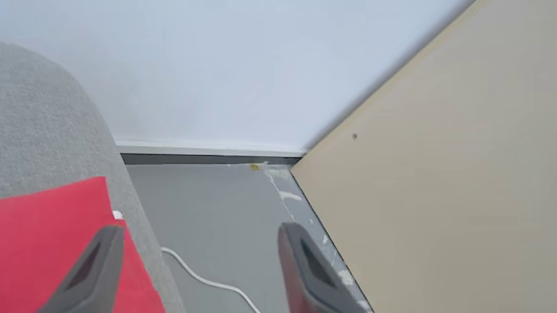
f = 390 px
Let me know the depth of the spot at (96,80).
55.3 centimeters

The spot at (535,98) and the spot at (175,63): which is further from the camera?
the spot at (535,98)

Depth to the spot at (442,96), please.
80.1 centimeters

